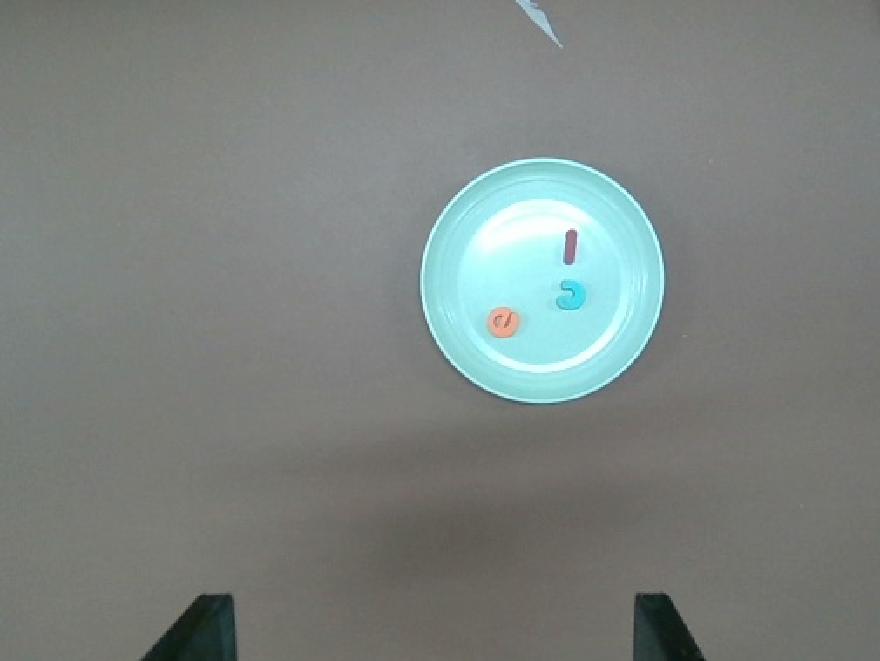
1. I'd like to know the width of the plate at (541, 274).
19.7 cm
